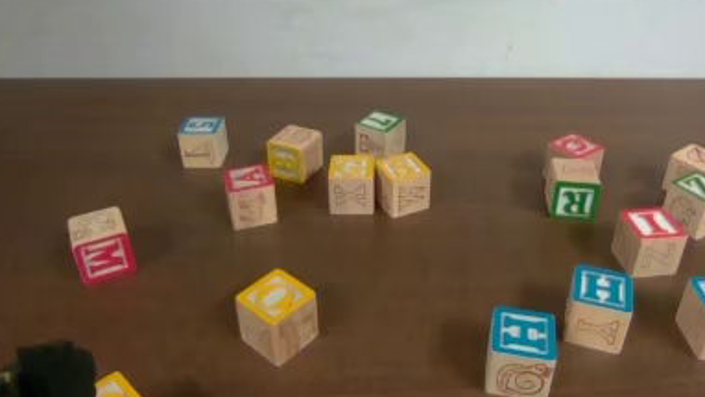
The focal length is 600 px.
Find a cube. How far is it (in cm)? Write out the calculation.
Position in the image: (521, 353)
Edges: (487, 350), (555, 358)
Span in the image = √((555 - 487)² + (358 - 350)²) = 68 px
Real span ≈ 3.1 cm
Distance = focal length · real span / span in the image = 600 · 3.1 / 68 = 27.4 cm
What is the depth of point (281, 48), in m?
0.611
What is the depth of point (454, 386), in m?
0.294
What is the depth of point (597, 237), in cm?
39.9
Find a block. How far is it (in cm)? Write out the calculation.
Position in the image: (274, 303)
Edges: (253, 284), (304, 348)
Span in the image = √((304 - 253)² + (348 - 284)²) = 82 px
Real span ≈ 4.2 cm
Distance = focal length · real span / span in the image = 600 · 4.2 / 82 = 30.7 cm
